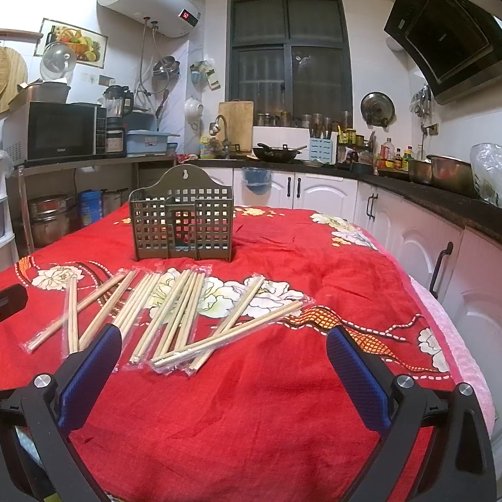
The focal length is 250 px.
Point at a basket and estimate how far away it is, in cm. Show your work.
Location: (182, 216)
Edges: (130, 212), (233, 212)
Size in the image = 233 − 130 = 103 px
Real size ≈ 17.5 cm
Distance from the camera = focal length × real size ÷ size in the image = 250 × 17.5 ÷ 103 = 42.5 cm
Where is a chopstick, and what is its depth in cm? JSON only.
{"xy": [116, 279], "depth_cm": 35.3}
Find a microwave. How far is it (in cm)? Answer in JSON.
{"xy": [41, 131], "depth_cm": 73.2}
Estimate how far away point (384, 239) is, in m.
0.800
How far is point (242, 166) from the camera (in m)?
1.579
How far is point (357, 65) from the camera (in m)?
1.447
